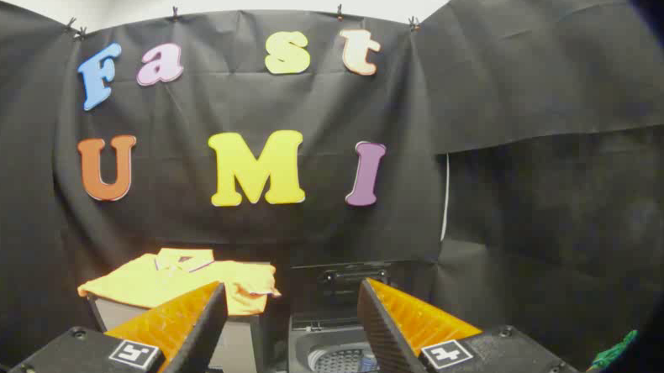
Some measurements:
Find the depth of point (487, 305).

770 mm

Compare the depth of the yellow polo shirt at (172, 278) and the perforated drum at (339, 359); which is closer to the camera?

the yellow polo shirt

Compare the depth of point (434, 233) and point (480, 212). Which is farther?

point (434, 233)

